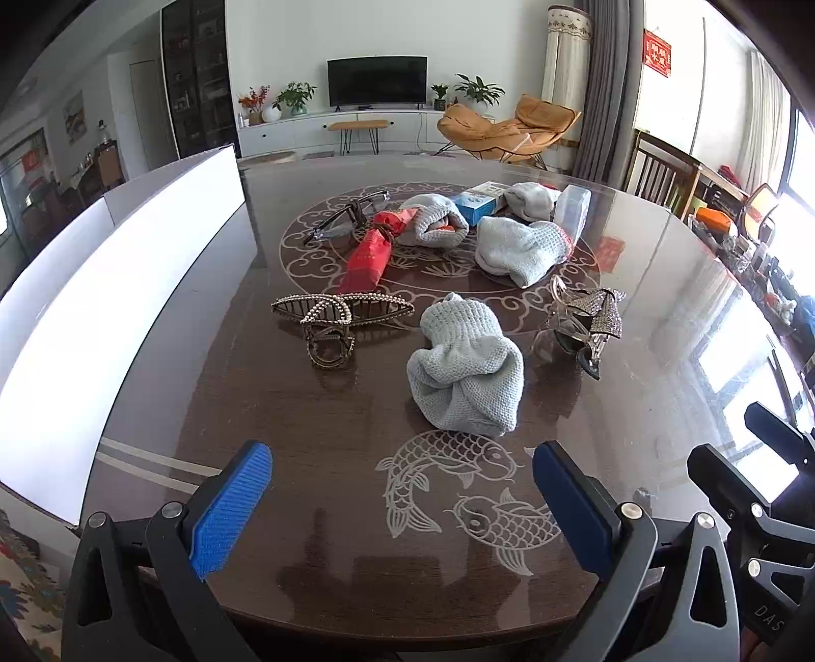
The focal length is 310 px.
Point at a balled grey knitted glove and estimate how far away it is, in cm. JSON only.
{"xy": [466, 366], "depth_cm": 14.6}
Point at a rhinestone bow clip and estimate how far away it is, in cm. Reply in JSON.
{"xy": [585, 321], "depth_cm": 17.9}
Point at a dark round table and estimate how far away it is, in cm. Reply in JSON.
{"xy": [637, 357], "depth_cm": 21.2}
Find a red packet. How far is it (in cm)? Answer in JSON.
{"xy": [370, 254], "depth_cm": 23.8}
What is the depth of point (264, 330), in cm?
22.8
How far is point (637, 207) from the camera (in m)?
0.488
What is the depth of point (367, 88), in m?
2.063
